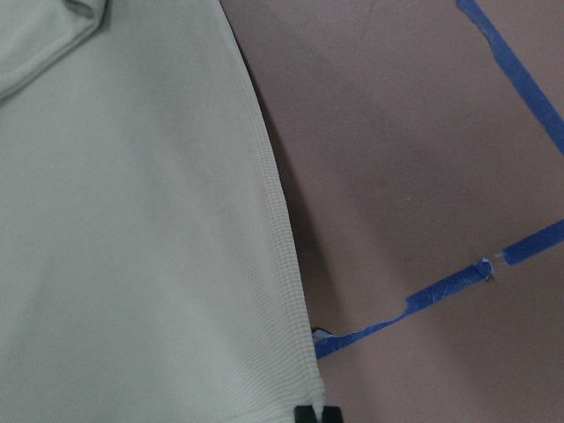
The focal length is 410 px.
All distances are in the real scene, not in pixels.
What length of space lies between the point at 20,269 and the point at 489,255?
360 mm

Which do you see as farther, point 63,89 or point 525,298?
point 63,89

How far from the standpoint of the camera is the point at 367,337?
252 millimetres

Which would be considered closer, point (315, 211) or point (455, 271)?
point (455, 271)

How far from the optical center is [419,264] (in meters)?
0.245

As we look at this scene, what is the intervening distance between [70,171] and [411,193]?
27.2 cm

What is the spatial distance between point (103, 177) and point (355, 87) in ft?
0.679

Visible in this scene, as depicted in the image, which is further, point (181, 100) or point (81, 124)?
point (81, 124)

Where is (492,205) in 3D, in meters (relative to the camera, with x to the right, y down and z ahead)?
(0.120, -0.003, 0.234)

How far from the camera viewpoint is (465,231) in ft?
0.779

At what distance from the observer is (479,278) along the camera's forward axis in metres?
0.233

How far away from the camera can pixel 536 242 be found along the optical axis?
22.5cm

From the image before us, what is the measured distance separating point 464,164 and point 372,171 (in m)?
0.054

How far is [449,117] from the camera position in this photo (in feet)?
0.802

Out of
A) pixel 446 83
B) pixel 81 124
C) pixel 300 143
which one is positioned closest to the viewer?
pixel 446 83

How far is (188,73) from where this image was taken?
305mm

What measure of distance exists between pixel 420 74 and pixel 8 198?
357 millimetres

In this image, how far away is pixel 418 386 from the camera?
24.1 cm

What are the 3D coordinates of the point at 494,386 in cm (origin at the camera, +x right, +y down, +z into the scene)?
(11.9, 9.9, 22.8)

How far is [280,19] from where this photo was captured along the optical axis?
286 millimetres

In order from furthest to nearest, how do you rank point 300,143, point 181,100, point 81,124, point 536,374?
point 81,124
point 181,100
point 300,143
point 536,374

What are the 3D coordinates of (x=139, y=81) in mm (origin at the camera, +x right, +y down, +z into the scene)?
(-113, -102, 321)

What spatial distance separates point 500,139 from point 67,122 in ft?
1.083
